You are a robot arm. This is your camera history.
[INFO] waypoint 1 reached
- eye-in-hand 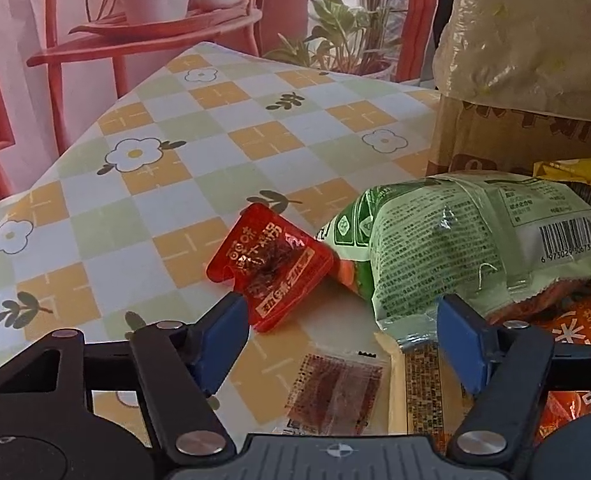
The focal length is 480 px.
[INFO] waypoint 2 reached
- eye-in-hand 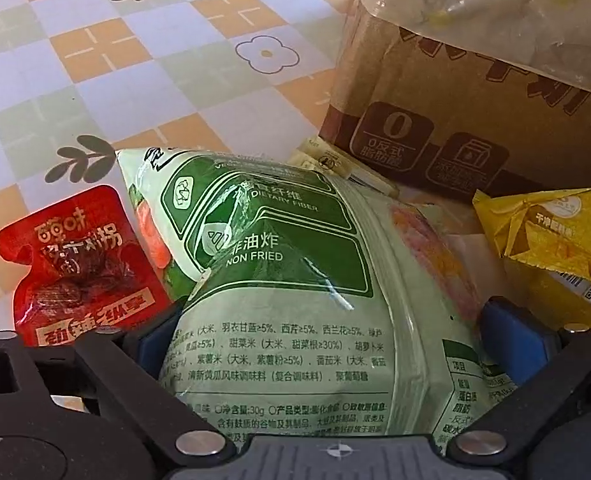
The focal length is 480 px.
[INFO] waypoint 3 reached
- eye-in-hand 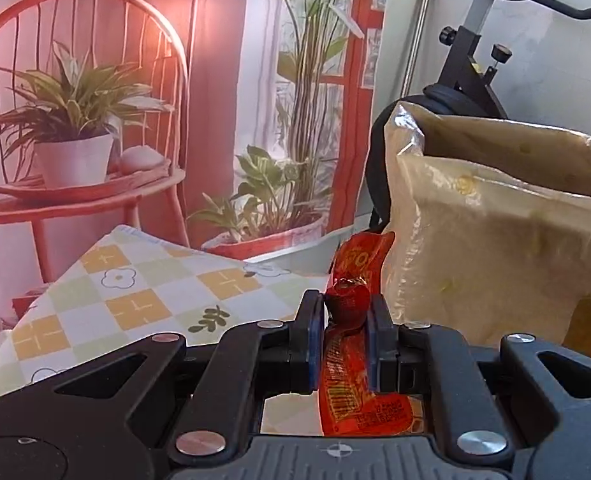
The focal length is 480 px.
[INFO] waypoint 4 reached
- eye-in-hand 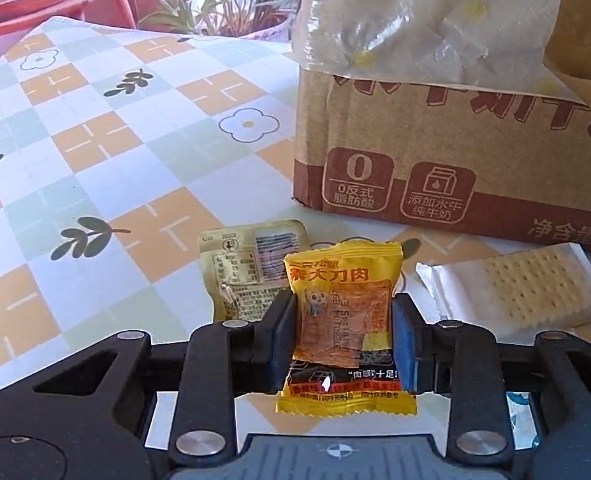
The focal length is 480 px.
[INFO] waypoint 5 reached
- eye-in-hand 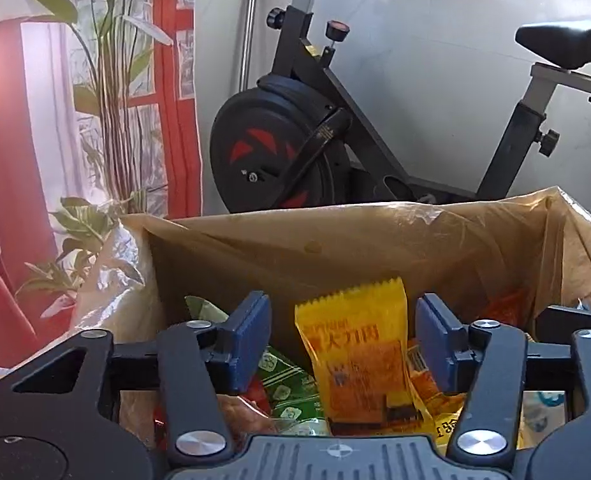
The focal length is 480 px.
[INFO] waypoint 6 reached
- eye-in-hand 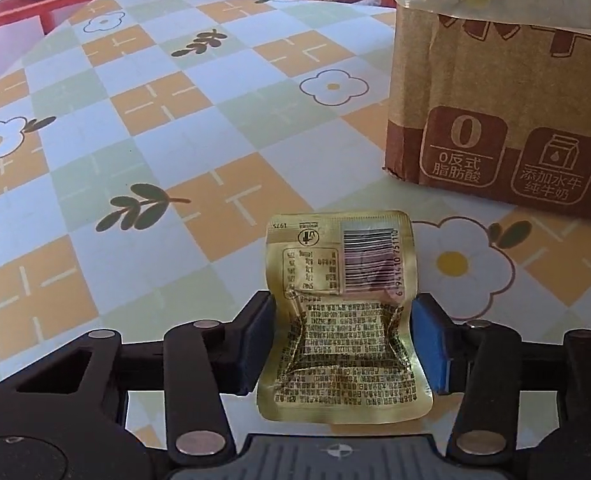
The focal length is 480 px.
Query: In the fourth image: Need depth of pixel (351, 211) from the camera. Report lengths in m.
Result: About 0.274 m.
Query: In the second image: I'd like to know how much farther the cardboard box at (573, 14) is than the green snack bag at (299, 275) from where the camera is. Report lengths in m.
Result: That's about 0.045 m.
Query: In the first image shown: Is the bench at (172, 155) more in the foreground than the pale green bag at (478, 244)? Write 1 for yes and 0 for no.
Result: 0
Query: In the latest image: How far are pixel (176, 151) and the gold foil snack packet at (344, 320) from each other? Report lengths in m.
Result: Close to 0.154 m.
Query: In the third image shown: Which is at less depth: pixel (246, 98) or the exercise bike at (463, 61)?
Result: Pixel (246, 98) is nearer.
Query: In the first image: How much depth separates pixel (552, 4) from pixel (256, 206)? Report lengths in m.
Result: The gap is 0.088 m.
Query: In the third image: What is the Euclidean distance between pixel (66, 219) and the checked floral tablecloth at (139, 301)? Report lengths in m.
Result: That's roughly 0.394 m.
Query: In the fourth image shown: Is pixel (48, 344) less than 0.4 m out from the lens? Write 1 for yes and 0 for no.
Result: 1
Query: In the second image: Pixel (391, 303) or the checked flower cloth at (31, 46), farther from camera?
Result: I think the checked flower cloth at (31, 46).
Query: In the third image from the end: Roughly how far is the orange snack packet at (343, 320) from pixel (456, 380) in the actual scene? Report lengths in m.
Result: I'd say 0.065 m.
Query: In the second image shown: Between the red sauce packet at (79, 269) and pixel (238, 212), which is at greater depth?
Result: Looks like the red sauce packet at (79, 269).
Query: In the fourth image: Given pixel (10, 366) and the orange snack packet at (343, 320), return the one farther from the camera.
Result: I think pixel (10, 366).
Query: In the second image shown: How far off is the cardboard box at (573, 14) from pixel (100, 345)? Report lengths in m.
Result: The distance is about 0.202 m.
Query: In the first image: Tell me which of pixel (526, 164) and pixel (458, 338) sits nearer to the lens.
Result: Closer: pixel (458, 338)
